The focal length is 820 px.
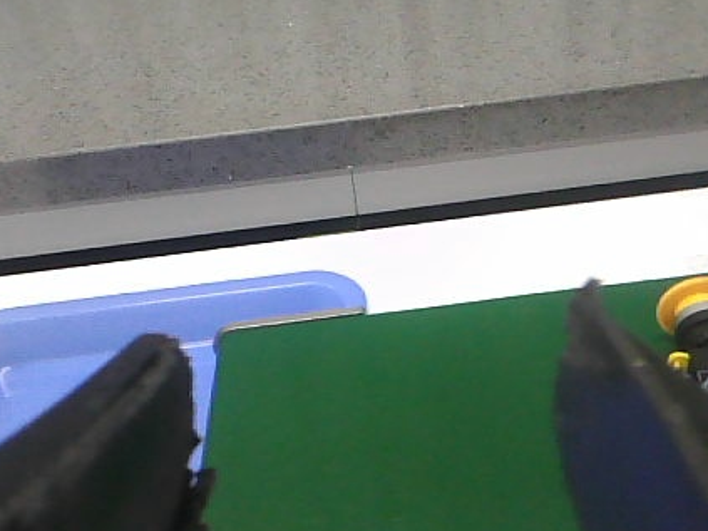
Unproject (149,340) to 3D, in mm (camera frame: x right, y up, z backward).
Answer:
(-26, -9, -106)

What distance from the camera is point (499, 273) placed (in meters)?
0.56

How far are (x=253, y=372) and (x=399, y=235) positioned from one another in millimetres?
221

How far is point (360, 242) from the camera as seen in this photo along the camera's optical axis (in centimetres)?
60.1

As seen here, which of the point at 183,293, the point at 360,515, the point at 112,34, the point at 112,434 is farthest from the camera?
the point at 112,34

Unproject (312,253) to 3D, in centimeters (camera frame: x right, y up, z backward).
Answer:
(-3.0, 0.9, -59.7)

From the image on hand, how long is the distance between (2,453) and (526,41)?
59.6 cm

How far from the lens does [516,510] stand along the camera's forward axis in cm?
33.2

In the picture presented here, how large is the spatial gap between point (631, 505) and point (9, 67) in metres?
0.71

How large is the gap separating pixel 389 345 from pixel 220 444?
93 mm

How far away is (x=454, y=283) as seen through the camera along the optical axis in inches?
21.69

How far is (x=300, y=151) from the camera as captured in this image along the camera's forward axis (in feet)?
1.86

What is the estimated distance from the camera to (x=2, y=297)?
600mm

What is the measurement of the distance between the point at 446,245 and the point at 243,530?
29.3cm

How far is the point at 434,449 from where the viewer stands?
0.36 meters

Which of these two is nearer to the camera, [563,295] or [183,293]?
[563,295]

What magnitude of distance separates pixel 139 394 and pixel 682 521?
0.06 metres

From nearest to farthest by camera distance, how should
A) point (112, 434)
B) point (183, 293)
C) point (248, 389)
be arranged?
1. point (112, 434)
2. point (248, 389)
3. point (183, 293)

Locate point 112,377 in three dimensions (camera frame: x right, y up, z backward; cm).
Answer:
(-2.8, -1.3, -9.8)

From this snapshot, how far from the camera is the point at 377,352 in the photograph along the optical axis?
41.1 centimetres

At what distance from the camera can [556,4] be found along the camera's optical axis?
0.67 meters

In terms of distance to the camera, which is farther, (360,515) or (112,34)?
(112,34)

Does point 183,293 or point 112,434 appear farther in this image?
point 183,293
